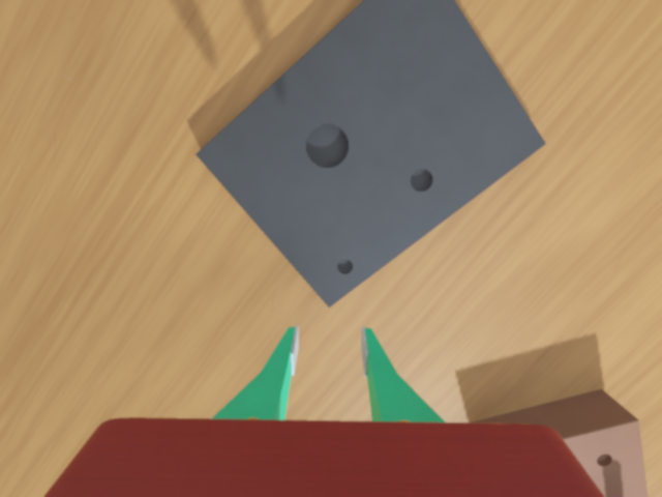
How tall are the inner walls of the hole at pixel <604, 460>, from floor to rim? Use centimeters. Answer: 0.4 cm.
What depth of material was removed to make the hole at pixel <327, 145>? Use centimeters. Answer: 0.8 cm.
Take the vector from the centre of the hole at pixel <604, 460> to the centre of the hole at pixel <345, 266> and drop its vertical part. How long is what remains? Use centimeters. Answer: 21.1 cm.
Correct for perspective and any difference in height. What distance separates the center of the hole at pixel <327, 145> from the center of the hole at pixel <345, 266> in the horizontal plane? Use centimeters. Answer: 7.2 cm.
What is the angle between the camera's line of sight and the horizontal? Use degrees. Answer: 76 deg.
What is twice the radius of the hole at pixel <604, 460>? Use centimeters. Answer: 1.0 cm.
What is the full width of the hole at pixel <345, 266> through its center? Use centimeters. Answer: 1.0 cm.
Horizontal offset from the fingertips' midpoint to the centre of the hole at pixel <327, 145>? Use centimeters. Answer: 8.2 cm.
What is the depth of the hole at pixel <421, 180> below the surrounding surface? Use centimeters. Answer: 0.6 cm.
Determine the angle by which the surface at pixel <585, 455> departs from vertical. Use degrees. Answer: 90 deg.
